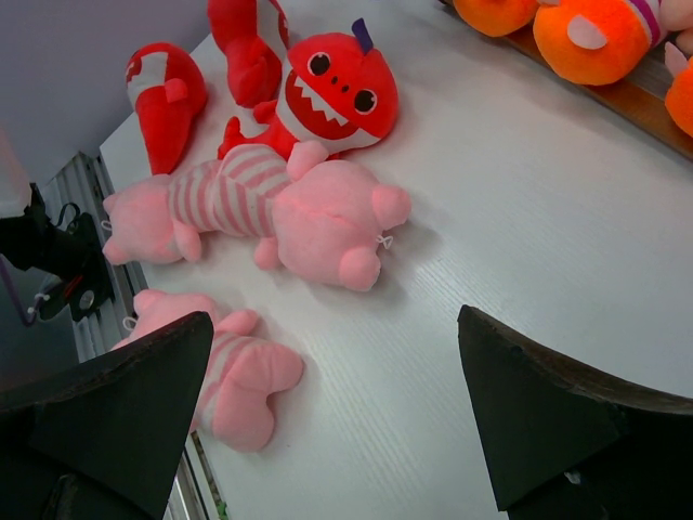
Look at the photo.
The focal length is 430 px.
Say whether point (28, 334) sits closer to the lens than point (524, 442) does.
A. No
B. Yes
A. No
Say whether point (146, 48) sits closer to the lens than point (479, 237) does.
A. Yes
B. No
B. No
Say whether point (494, 190) sits closer to the lens than point (638, 31) does.
A. No
B. Yes
A. No
Give me the depth of point (607, 180).
A. 24cm
B. 33cm
B. 33cm
